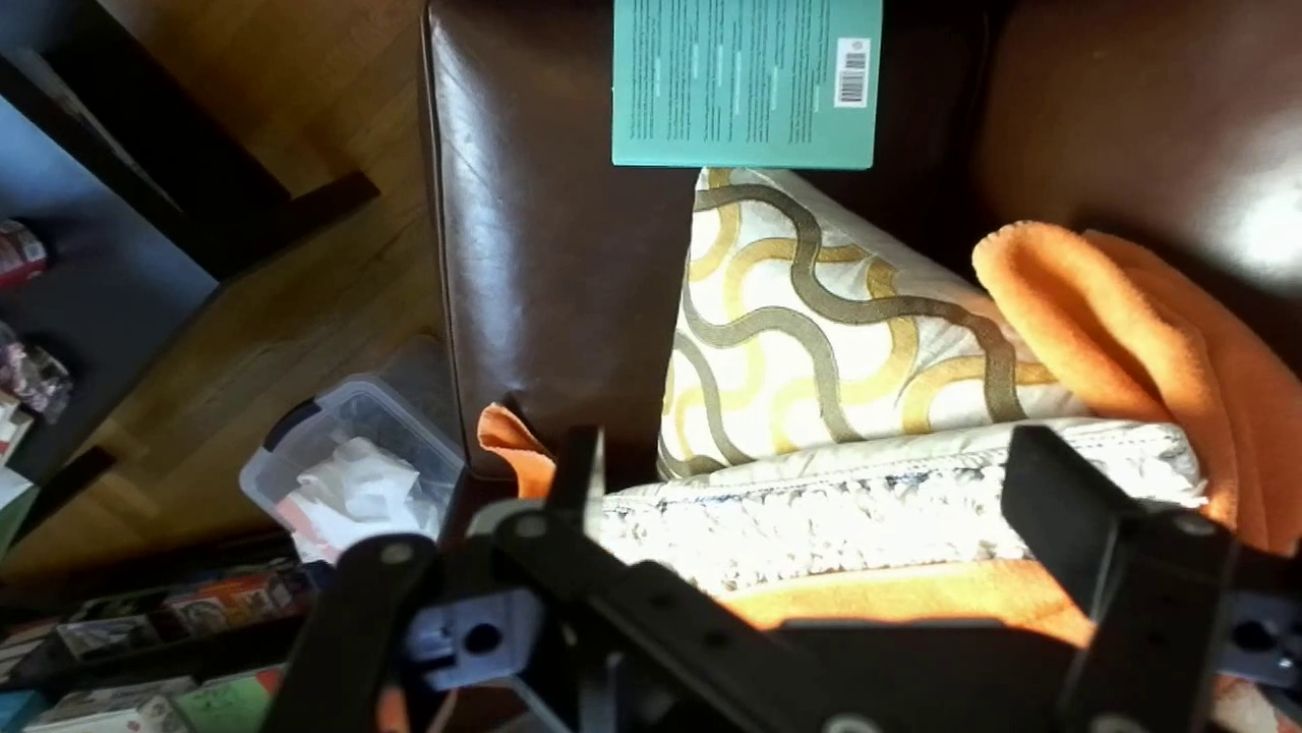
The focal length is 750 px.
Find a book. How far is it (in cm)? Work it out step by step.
Location: (744, 93)
Opposite edges: (613, 81), (878, 84)
Apparent size = sqrt((878 - 613)**2 + (84 - 81)**2) = 265 px
Actual size ~ 23.4 cm
Depth = focal length * actual size / apparent size = 750 * 23.4 / 265 = 66.2 cm
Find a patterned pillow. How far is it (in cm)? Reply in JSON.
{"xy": [842, 347], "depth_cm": 58.6}
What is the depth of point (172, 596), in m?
1.452
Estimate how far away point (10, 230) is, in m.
0.776
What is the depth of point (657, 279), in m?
0.763
